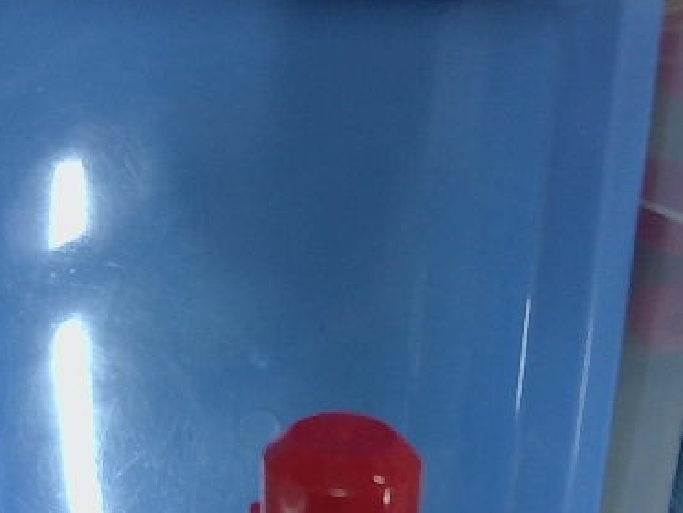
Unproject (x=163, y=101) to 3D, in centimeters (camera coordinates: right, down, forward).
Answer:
(-6.3, -5.5, 30.2)

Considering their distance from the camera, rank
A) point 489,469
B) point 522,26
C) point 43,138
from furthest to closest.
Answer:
point 489,469
point 522,26
point 43,138

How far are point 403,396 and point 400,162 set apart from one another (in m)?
0.093

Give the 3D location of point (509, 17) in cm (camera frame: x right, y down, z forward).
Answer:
(5.9, -8.5, 31.8)

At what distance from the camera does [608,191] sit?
302mm

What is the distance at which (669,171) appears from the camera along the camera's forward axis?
30.1cm

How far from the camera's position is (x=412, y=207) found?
325 millimetres

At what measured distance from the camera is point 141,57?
0.298 m

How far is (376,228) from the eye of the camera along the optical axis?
32.4cm

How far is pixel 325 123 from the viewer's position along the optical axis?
31.4cm

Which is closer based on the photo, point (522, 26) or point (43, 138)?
point (43, 138)

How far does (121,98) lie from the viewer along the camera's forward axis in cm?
29.9

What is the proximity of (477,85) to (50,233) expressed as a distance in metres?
0.164

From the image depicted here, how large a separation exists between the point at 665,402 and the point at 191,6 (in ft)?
0.690

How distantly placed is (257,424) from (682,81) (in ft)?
0.635

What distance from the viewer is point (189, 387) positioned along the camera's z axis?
0.324 meters

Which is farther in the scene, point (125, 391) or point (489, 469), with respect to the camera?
point (489, 469)

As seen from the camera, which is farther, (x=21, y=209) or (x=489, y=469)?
(x=489, y=469)

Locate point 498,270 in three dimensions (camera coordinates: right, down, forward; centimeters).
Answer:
(6.1, 0.6, 33.6)

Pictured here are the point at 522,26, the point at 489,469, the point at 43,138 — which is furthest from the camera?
the point at 489,469

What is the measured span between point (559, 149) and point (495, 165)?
0.92 inches

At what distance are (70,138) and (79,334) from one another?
0.237ft

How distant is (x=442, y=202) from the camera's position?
0.327 m
